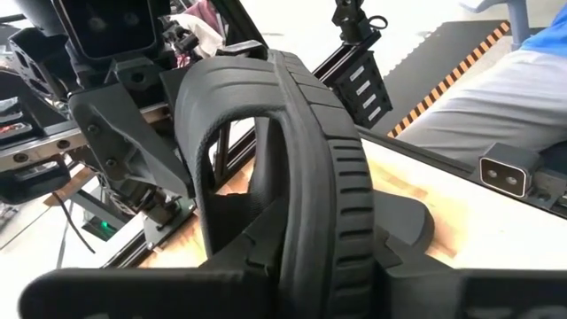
* **camera-to-point column 313, row 194 distance:** 0.069m
* **estimated depth of point column 543, row 231:** 0.280m
* **point column 345, row 48 z-depth:** 0.723m
* **point column 451, row 18 → point column 275, row 97 length:** 2.623m
* **point column 275, row 97 camera distance:** 0.091m
* **viewer distance to point column 105, row 233:** 1.868m
* **Euclidean distance point column 462, row 43 to point column 345, row 48:** 1.578m
* **measured depth of point column 451, row 18:** 2.137m
